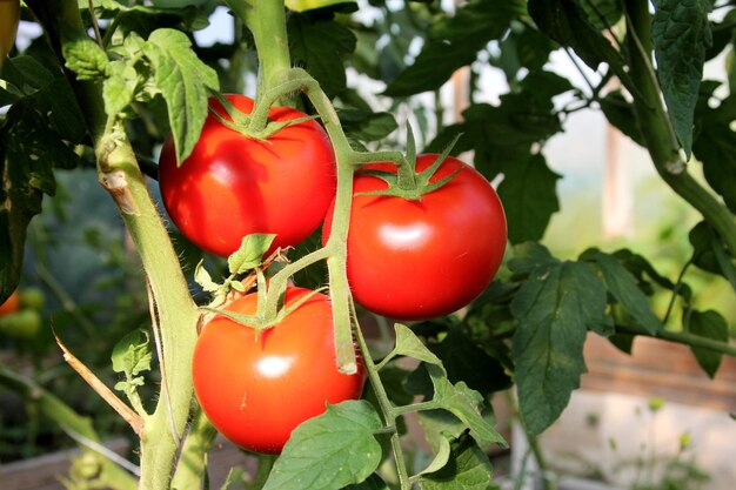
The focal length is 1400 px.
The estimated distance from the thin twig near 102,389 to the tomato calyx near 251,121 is 0.123 metres.
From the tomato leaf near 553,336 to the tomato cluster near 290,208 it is 0.217 metres.
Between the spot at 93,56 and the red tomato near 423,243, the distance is 0.152 metres.
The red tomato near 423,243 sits 0.565 metres from the camera.
